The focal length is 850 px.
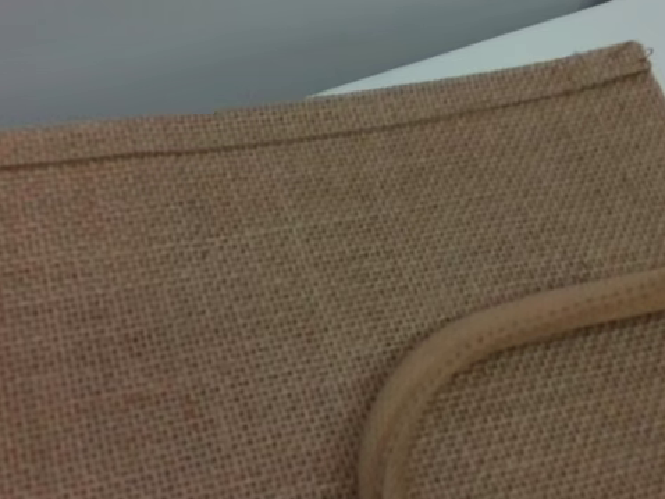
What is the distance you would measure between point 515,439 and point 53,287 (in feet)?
0.42

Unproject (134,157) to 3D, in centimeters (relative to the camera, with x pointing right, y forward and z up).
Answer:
(-5.9, 25.0, 2.7)

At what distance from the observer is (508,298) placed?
0.817 feet

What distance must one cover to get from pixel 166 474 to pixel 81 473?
0.79 inches

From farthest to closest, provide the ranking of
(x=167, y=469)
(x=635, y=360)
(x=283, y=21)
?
(x=283, y=21) → (x=635, y=360) → (x=167, y=469)

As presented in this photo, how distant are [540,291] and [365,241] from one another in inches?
2.10

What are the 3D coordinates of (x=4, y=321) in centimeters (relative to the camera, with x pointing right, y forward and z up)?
(-8.5, 21.7, -1.9)

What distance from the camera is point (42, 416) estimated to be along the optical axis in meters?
0.21

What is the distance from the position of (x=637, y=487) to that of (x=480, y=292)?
0.07m

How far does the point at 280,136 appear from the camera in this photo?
263mm

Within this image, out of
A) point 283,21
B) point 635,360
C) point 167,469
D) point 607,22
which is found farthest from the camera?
point 607,22

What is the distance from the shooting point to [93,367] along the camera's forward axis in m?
0.21

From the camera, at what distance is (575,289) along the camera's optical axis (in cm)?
24.2

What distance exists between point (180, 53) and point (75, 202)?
9.9 centimetres

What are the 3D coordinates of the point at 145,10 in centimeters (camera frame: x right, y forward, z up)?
(-6.5, 29.5, 8.3)

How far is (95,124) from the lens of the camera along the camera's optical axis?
249 millimetres

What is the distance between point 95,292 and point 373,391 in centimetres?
7.9

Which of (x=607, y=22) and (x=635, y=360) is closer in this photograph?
(x=635, y=360)

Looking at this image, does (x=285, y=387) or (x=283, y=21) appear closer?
(x=285, y=387)

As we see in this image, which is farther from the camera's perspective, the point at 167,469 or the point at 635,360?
the point at 635,360

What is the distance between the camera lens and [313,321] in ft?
0.77

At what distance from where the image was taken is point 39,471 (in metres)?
0.20

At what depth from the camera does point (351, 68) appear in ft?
1.23
